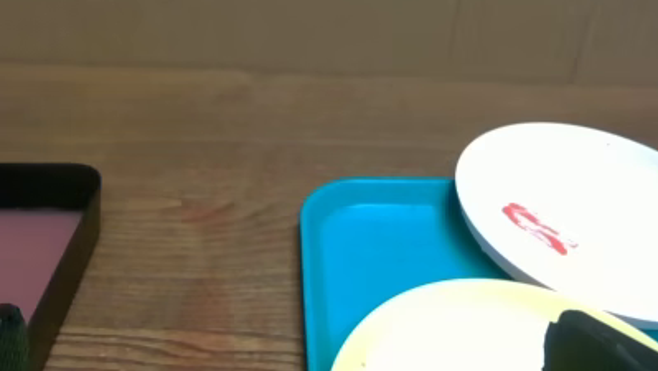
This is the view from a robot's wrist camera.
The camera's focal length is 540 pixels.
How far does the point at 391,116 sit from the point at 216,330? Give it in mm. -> Approximately 298mm.
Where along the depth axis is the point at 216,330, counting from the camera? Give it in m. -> Approximately 0.301m.
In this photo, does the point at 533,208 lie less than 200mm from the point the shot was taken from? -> No.
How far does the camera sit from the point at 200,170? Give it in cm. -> Approximately 42.8cm.
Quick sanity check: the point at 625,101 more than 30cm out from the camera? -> Yes.
